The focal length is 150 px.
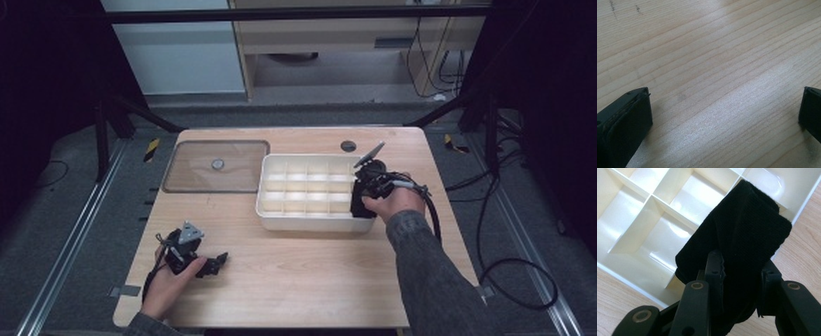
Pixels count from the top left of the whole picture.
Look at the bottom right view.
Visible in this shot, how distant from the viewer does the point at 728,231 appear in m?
0.089

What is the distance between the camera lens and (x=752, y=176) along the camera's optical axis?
191 mm

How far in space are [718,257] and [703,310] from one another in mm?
41

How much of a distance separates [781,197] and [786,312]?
0.173 meters

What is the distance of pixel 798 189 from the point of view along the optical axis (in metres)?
0.152

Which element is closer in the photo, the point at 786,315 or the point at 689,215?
the point at 786,315

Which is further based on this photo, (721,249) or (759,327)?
(759,327)

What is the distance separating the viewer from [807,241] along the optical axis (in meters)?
0.192

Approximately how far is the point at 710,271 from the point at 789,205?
12.2 cm

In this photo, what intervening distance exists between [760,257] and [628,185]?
0.559 feet

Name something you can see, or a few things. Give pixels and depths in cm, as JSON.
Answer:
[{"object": "cream divided tray", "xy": [638, 220], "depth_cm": 14.7}]

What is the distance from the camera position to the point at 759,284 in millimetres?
78

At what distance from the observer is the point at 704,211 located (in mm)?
188

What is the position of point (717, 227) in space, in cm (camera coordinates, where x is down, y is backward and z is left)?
(-1.5, -9.5, -0.5)

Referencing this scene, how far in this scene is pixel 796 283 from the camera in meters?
0.068

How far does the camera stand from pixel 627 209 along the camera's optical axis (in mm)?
187

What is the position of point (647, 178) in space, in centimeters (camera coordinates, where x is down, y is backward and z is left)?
(-8.9, -19.0, 7.4)

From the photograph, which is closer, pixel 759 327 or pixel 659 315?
pixel 659 315
